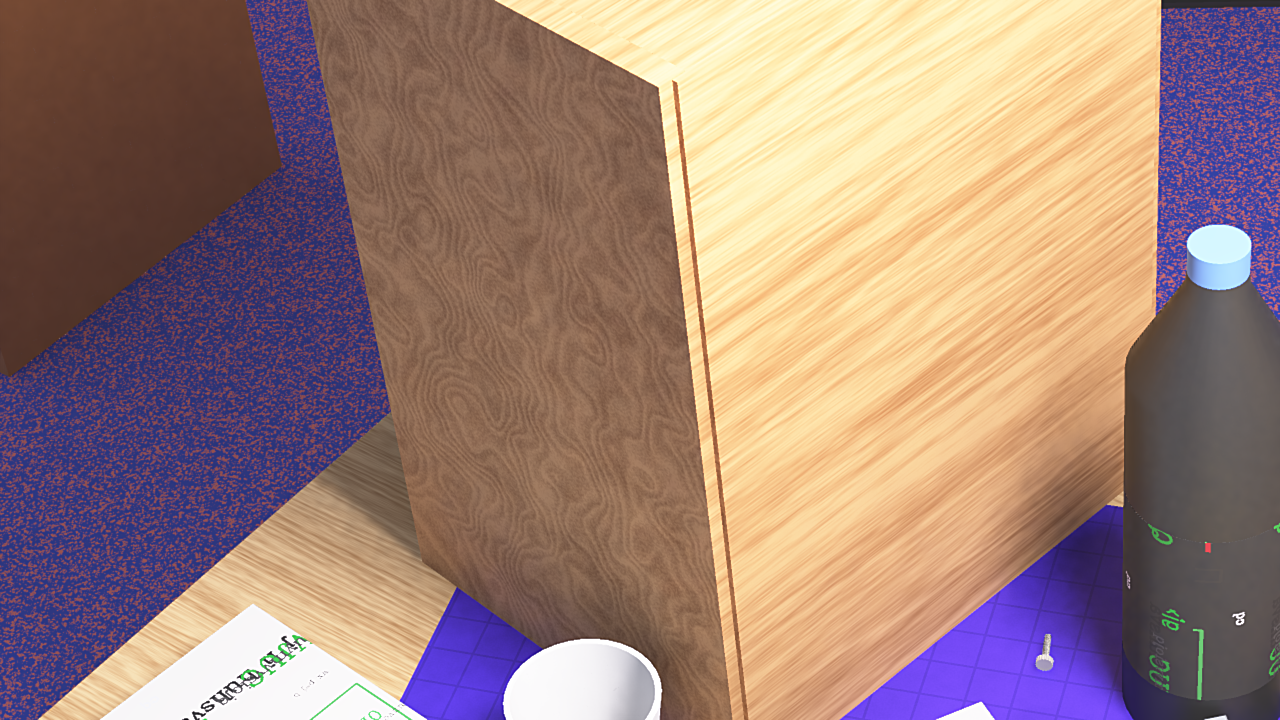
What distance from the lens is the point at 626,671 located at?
61.24 inches

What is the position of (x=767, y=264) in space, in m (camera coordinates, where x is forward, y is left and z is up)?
(1.387, -0.060, 0.045)

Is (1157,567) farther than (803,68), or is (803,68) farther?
(1157,567)

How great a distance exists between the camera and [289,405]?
294.1 cm

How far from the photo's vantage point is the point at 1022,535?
5.470 ft

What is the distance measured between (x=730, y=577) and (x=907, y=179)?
220mm

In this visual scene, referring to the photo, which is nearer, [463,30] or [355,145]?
[463,30]

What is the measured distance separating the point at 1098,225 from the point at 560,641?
0.38 meters

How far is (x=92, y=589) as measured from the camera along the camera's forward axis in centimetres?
276.5

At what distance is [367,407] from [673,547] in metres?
1.46

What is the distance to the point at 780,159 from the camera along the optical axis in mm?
1359

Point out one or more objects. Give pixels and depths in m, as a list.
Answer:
- bolt [1045,659]: 1.620 m

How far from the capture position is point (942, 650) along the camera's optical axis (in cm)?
164.5

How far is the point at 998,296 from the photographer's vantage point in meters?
1.54

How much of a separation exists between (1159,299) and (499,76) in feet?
5.44

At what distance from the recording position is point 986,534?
5.376ft

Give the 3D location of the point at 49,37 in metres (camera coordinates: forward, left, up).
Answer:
(2.895, 0.582, 0.318)

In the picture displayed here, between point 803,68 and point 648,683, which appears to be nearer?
point 803,68
